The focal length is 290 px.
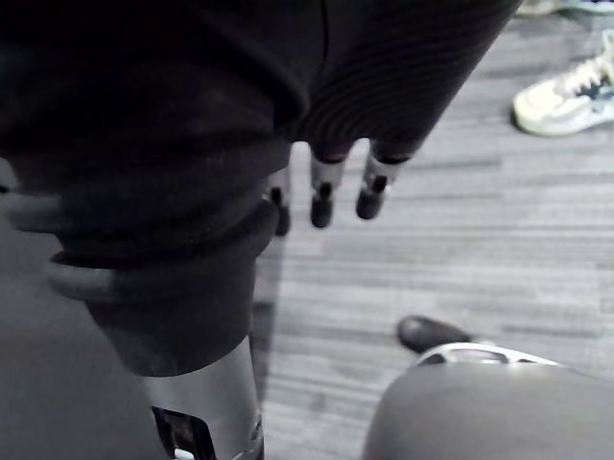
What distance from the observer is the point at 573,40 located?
52.1cm

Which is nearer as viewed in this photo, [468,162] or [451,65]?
[451,65]

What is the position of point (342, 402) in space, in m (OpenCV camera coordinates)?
(0.075, 0.278, 0.502)

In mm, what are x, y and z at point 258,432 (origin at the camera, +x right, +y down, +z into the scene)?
(-13, 62, 94)

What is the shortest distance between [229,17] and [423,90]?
0.051m

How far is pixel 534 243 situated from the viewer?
0.472m

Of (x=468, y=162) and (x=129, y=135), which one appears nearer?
(x=129, y=135)

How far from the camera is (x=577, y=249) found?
0.453 m

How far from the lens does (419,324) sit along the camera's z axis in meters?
0.477

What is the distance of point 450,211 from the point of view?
520 mm

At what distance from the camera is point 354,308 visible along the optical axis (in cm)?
53.2

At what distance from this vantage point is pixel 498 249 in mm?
485

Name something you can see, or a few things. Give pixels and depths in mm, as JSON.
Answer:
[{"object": "grey plank floor", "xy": [499, 249], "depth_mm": 485}]

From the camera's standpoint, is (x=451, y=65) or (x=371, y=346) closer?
(x=451, y=65)

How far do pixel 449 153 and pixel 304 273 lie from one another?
1.163 ft

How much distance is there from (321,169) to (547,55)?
688mm

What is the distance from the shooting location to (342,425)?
49.3 centimetres

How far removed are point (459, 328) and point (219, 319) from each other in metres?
0.515
